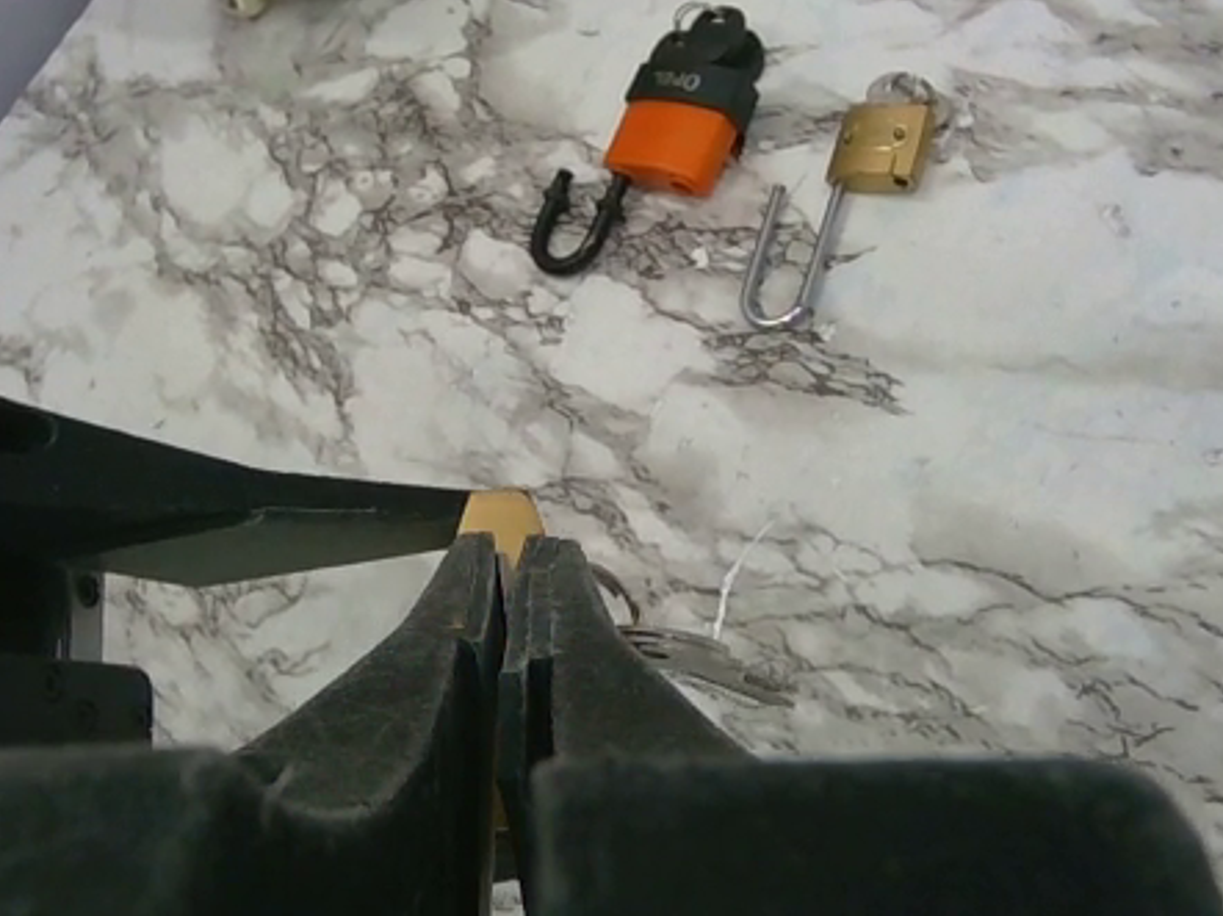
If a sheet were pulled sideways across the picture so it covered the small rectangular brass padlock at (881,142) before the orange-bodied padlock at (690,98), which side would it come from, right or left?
right
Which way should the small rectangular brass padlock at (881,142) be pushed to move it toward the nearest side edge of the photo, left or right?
right
